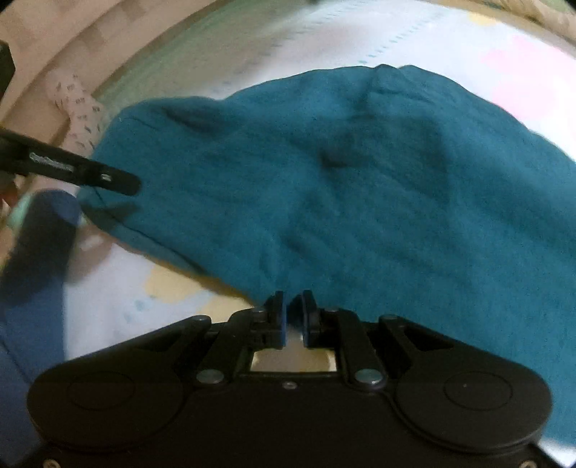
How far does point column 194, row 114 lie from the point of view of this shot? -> roughly 9.1 in
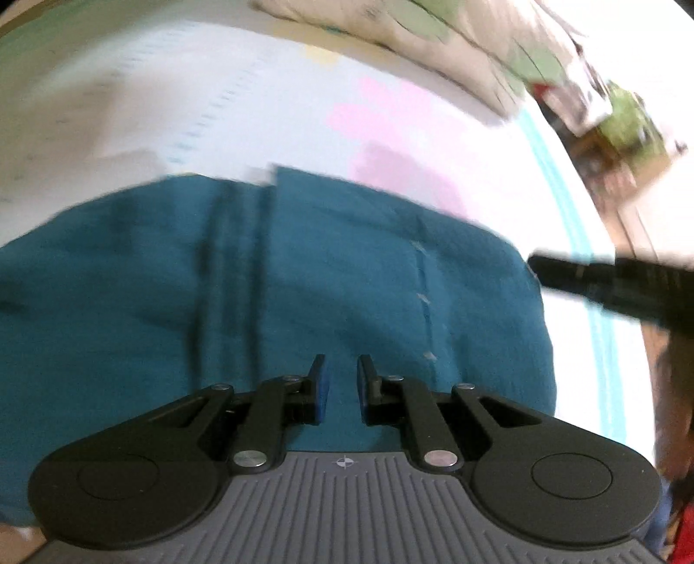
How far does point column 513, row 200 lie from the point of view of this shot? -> roughly 14.6 in
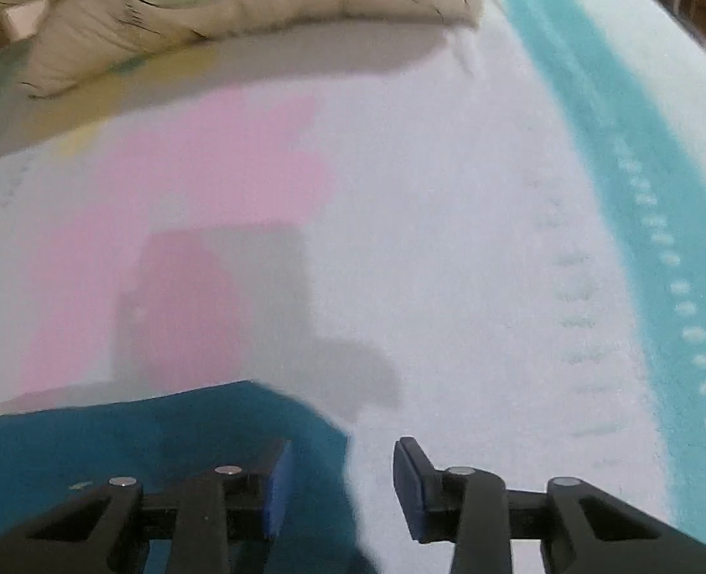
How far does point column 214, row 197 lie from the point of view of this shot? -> roughly 12.4 in
